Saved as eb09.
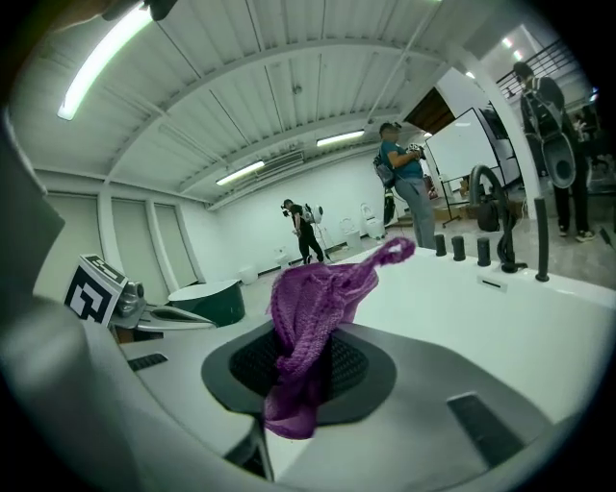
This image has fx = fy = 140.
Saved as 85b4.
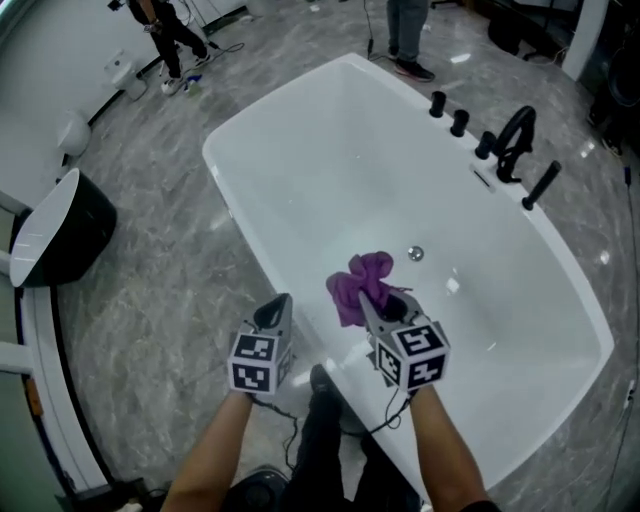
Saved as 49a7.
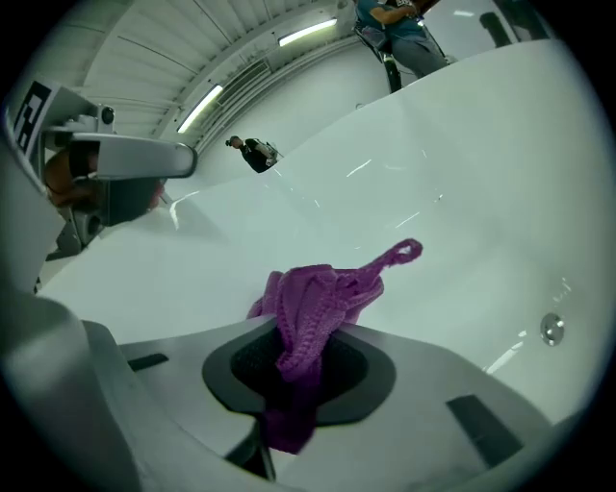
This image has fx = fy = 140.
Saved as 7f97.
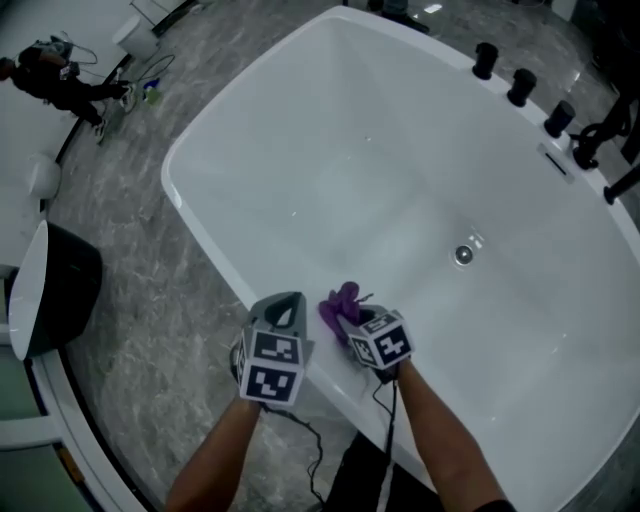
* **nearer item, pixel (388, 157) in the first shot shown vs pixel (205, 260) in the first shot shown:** Pixel (388, 157) in the first shot shown.
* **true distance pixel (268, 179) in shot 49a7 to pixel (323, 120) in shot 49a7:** 3.8 meters.
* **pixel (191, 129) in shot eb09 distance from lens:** 1.6 meters.
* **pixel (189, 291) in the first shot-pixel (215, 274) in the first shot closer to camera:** Pixel (189, 291) in the first shot.
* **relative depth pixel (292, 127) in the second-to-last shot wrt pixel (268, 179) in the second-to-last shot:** 2.5 meters.
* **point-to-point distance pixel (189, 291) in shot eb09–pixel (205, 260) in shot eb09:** 1.5 meters.
